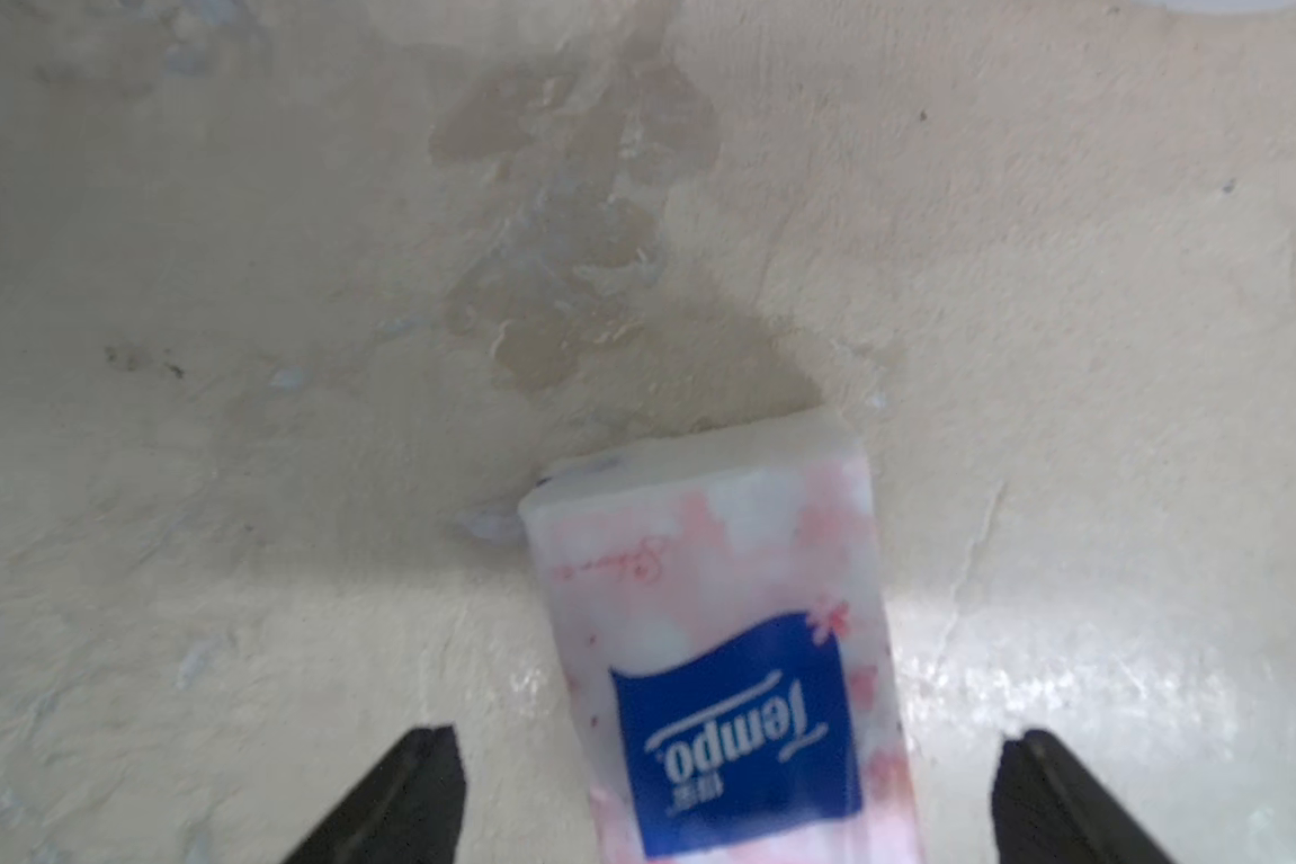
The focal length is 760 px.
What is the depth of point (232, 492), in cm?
13.2
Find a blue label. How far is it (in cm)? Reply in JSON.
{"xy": [736, 727], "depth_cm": 10.5}
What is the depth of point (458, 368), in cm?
13.0
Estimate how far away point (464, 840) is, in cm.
13.9
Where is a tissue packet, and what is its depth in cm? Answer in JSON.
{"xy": [698, 543], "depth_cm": 10.3}
